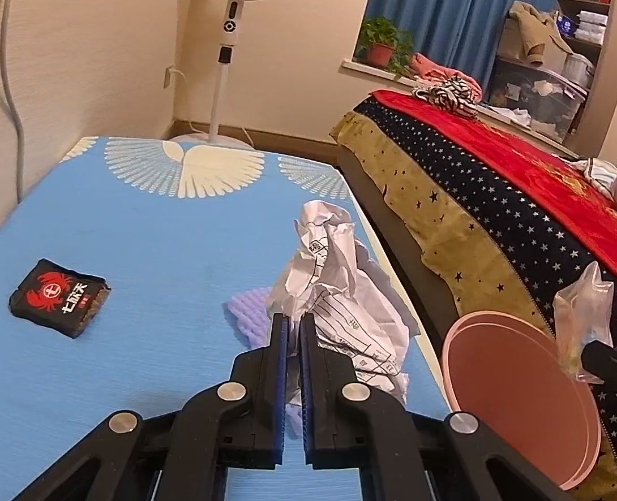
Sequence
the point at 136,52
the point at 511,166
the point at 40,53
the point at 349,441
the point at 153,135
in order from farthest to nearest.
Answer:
the point at 153,135, the point at 136,52, the point at 511,166, the point at 40,53, the point at 349,441

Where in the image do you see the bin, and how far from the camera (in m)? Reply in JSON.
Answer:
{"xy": [515, 388], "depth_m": 0.410}

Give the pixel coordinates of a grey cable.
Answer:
(3, 38)

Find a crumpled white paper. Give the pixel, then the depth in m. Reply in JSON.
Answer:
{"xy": [340, 298], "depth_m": 0.137}

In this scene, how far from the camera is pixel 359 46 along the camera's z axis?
1664mm

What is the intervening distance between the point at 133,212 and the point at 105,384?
0.239m

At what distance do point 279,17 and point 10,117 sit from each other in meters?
1.371

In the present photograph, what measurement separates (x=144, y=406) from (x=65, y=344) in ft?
0.284

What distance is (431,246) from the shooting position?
2.205 feet

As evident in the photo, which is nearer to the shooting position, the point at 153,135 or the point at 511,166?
the point at 511,166

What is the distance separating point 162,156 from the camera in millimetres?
508

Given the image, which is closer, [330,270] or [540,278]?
[330,270]

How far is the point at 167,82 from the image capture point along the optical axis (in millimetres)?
1169

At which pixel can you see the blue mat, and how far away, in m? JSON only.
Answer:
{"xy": [80, 377], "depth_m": 0.203}

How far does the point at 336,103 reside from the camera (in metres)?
1.604

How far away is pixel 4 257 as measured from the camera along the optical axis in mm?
252

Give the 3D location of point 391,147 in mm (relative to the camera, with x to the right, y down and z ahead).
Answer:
(235, -286, 926)

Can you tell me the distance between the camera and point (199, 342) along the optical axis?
0.871 feet

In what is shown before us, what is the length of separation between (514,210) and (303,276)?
1.640 ft

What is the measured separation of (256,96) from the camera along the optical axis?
150.1cm

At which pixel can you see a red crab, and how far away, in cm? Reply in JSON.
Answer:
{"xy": [54, 298], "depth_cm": 24.1}

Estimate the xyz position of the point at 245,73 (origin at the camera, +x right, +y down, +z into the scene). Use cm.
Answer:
(-28.2, -80.1, 142.1)
